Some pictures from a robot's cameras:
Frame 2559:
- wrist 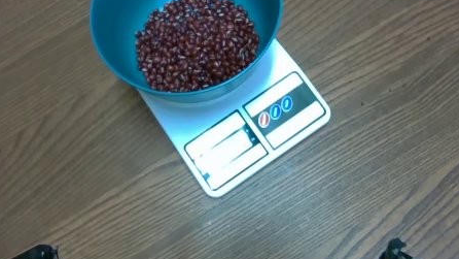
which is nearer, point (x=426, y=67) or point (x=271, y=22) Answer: point (x=271, y=22)
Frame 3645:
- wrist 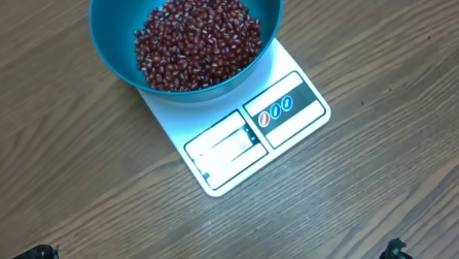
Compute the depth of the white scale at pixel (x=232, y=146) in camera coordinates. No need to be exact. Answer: 34cm
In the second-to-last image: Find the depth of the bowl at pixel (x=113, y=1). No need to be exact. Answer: 32cm
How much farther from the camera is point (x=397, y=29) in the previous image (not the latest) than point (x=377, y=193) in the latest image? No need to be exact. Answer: 5cm
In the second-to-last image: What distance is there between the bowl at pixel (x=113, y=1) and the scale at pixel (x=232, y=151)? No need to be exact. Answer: 18cm
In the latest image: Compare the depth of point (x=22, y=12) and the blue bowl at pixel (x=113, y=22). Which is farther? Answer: point (x=22, y=12)
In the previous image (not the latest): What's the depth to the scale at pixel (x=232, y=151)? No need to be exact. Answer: 34cm
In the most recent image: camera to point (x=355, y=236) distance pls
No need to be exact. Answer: 32cm
